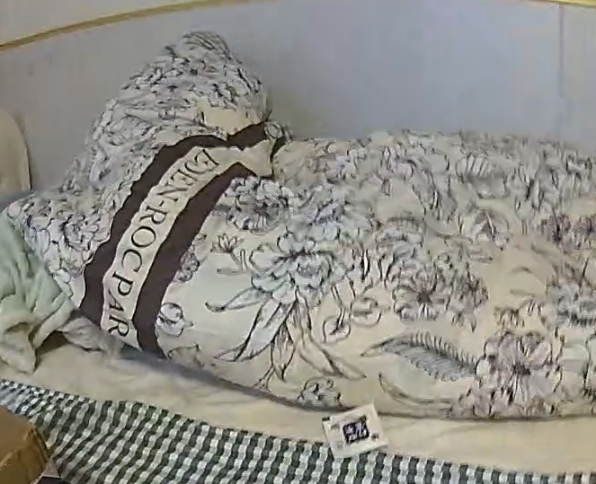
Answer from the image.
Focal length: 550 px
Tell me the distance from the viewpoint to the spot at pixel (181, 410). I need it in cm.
Somewhere near 69.3 cm.
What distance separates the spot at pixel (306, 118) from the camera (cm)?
Maybe 138.1 cm.
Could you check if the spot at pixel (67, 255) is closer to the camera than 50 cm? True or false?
False
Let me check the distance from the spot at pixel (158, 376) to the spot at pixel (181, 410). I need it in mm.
The distance is about 101 mm.
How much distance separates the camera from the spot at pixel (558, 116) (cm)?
Estimated at 116.1 cm.
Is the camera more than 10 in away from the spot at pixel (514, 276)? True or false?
True
